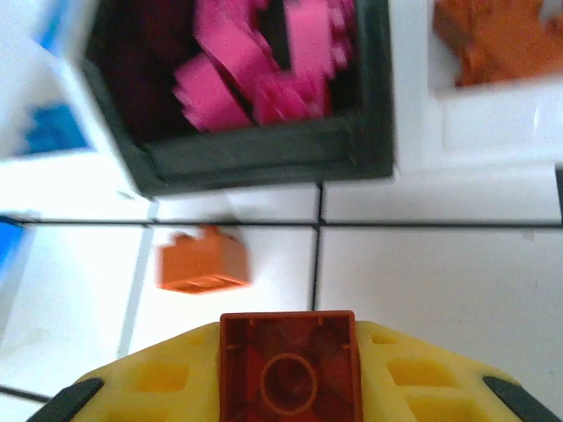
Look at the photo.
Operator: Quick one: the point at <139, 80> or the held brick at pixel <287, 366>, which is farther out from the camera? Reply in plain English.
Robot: Of the held brick at pixel <287, 366> and the point at <139, 80>, the one sitting further away is the point at <139, 80>.
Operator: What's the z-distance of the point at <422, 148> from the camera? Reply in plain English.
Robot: Judging by eye, the point at <422, 148> is 12.2 cm from the camera.
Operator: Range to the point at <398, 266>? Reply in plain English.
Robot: Measured from the camera, the point at <398, 266> is 15.0 cm away.
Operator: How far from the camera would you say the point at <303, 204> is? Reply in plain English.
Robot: The z-distance from the camera to the point at <303, 204> is 17.4 cm.
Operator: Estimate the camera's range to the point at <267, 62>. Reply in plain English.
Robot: Measured from the camera, the point at <267, 62> is 17.8 cm away.
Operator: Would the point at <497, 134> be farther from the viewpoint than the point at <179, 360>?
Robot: yes
